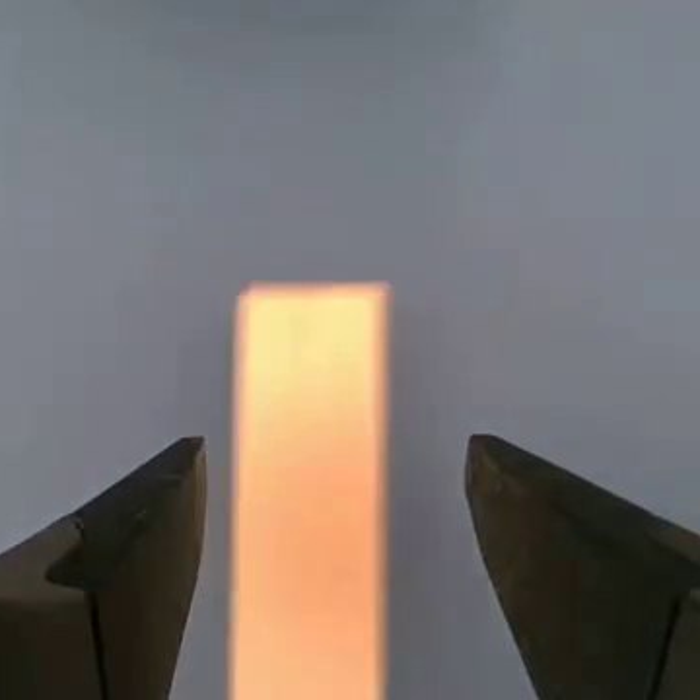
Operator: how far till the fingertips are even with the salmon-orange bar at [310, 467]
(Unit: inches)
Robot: 0.6 inches
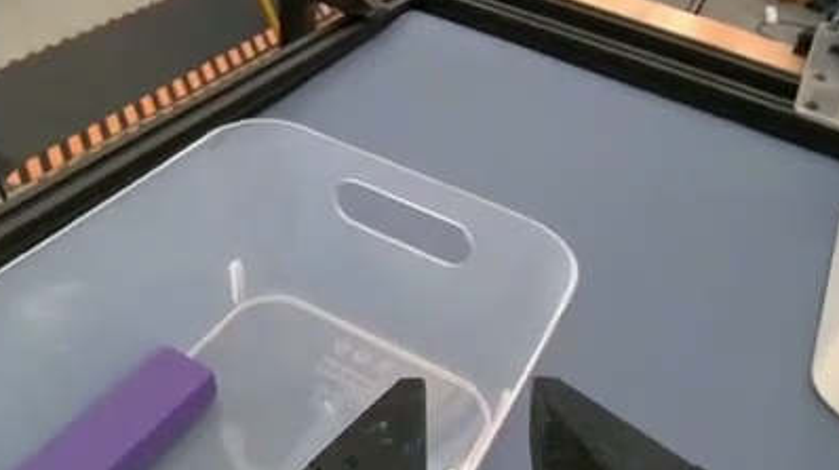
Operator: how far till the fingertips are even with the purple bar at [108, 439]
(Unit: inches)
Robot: 3.7 inches
